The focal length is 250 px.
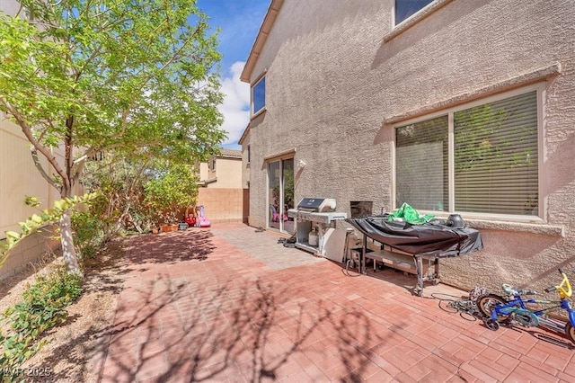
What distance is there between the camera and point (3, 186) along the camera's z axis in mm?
5148

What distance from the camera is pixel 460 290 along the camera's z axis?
15.3 ft

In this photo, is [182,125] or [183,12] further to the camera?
[182,125]

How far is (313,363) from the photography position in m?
2.76

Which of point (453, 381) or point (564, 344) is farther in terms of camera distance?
point (564, 344)

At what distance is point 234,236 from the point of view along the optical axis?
10391 millimetres

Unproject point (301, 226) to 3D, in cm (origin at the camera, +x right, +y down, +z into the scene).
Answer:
(46, 114, 827)

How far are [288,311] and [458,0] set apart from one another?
6346 millimetres

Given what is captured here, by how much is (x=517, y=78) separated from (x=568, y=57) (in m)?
0.55

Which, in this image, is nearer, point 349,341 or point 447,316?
point 349,341

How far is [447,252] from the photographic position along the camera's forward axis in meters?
3.99

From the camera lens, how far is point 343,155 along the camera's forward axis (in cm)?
718

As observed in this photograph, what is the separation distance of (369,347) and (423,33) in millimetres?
5907

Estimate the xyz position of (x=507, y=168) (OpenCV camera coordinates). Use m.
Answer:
(3.65, -0.38, 4.16)

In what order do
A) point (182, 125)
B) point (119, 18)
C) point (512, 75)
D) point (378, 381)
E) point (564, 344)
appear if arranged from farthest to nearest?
1. point (182, 125)
2. point (119, 18)
3. point (512, 75)
4. point (564, 344)
5. point (378, 381)

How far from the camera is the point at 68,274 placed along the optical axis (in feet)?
15.5

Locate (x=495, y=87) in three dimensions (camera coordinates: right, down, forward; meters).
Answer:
(3.44, -1.72, 4.13)

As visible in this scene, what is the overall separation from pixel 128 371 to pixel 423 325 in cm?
369

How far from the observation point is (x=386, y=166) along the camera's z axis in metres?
5.95

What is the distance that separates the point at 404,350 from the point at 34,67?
6401 mm

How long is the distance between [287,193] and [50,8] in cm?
775

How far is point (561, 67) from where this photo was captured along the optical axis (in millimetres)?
3555

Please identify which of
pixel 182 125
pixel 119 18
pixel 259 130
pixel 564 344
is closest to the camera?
pixel 564 344
